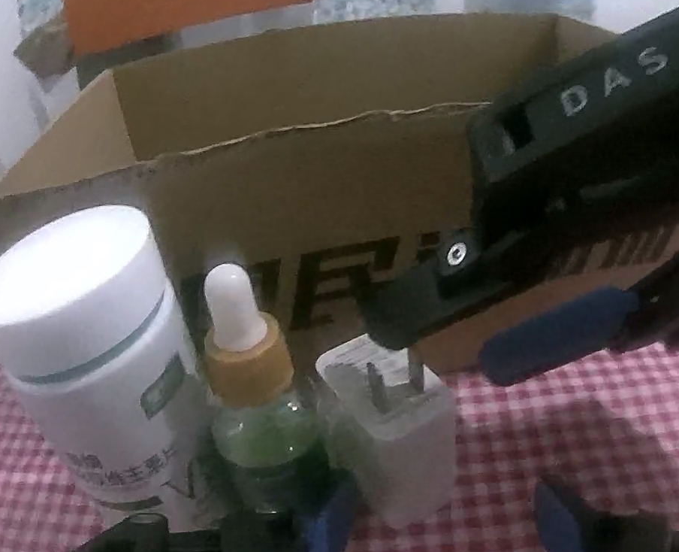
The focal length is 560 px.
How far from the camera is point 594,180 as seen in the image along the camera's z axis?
88mm

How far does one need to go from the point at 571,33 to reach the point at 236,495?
1.114ft

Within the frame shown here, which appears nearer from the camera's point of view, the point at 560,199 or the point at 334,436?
the point at 560,199

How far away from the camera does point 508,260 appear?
0.11 m

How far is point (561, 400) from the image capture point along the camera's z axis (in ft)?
0.67

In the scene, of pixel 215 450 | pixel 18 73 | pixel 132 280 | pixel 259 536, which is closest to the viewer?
pixel 259 536

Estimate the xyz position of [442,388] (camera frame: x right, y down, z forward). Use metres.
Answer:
(0.029, 0.032, 0.155)

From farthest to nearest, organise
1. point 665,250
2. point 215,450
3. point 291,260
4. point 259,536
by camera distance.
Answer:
1. point 665,250
2. point 291,260
3. point 215,450
4. point 259,536

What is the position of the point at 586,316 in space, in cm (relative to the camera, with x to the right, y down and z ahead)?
(7.2, 1.1, 15.4)

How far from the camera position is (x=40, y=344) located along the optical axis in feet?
0.37

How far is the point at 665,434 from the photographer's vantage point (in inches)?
7.10

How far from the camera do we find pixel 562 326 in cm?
15.8

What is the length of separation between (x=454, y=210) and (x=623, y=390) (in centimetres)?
10.4

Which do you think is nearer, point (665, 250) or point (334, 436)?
point (334, 436)

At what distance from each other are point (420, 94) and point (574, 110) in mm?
299

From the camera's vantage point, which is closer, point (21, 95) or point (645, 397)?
point (645, 397)

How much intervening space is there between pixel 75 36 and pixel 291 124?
702mm

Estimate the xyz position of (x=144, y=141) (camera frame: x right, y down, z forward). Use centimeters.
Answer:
(-12.9, -9.0, 34.8)

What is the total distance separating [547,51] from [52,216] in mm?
334

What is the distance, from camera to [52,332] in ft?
0.37

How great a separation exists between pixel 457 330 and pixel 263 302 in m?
0.07

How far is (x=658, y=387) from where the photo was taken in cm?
20.0

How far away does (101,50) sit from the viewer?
859 mm
